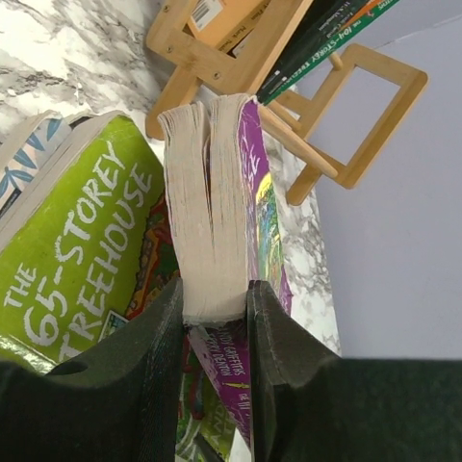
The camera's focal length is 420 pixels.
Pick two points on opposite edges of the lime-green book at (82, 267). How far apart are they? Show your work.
Physical size: about 7.3 cm
Edges: (11, 209), (129, 305)
Apparent size = sqrt((129 - 11)^2 + (305 - 209)^2) = 152 px
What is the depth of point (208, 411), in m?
0.26
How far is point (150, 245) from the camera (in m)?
0.24
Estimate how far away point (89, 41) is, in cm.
36.1
